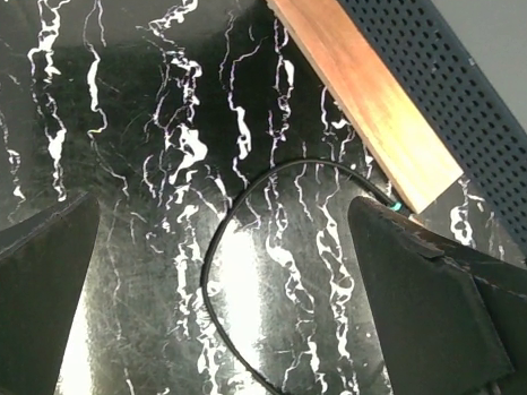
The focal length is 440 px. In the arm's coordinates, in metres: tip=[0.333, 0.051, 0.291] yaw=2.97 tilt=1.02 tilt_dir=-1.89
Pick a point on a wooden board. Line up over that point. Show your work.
Wooden board: at (379, 109)
Where the gripper would land: (156, 207)
Offset right in the picture ≈ 0.231 m
Offset up in the picture ≈ 0.106 m
Picture right, in the arm's axes = (cos(yaw), sin(yaw)) = (cos(2.97), sin(2.97)) = (-0.985, 0.171)
Picture up, in the arm's axes = (-sin(yaw), cos(yaw)) = (-0.171, -0.985)
Move = offset right * picture right + offset up * picture up = 0.231 * (-0.985, 0.171) + 0.106 * (-0.171, -0.985) = (-0.246, -0.065) m
Goal = tip + move = (0.333, 0.051) + (-0.246, -0.065) = (0.087, -0.014) m
Distance to move = sqrt((-0.246)^2 + (-0.065)^2) = 0.254 m
Lined up already (within 0.02 m)? 0.254 >= 0.02, so no
